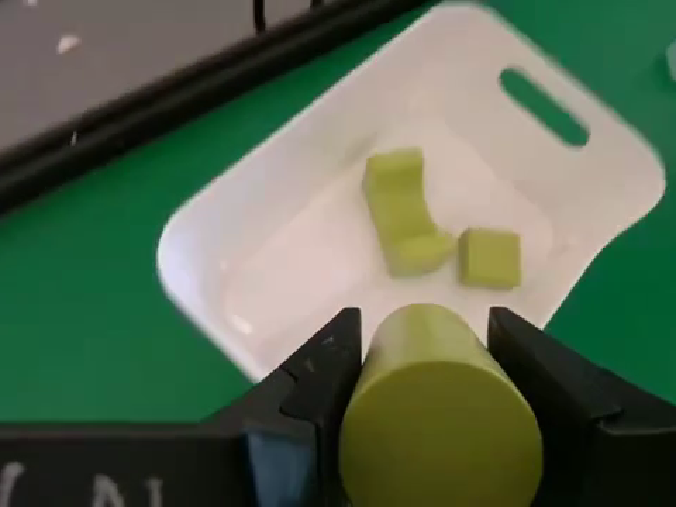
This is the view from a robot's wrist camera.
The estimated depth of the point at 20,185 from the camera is 9.6 in.
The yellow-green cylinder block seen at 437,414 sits 2.5 in from the camera.
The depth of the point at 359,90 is 8.2 in.
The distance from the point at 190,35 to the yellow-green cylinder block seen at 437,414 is 11.5 in.
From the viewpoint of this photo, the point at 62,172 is 10.0 in away.
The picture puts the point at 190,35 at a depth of 11.4 in.
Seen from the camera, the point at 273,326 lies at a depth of 9.3 in.
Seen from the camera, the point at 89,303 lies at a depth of 9.4 in.
